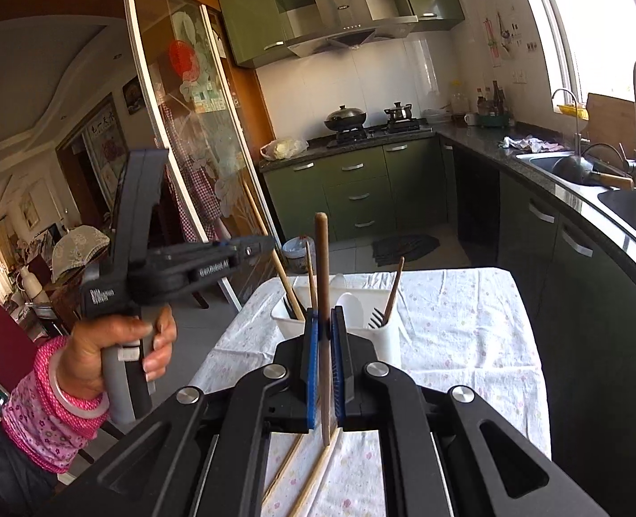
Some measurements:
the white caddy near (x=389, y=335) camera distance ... 27.2 cm.
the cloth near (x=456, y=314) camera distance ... 43.7 cm.
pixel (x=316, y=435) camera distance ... 32.3 cm.
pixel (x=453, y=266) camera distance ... 160.7 cm.
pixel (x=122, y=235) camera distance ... 14.0 cm.
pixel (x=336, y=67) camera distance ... 188.6 cm.
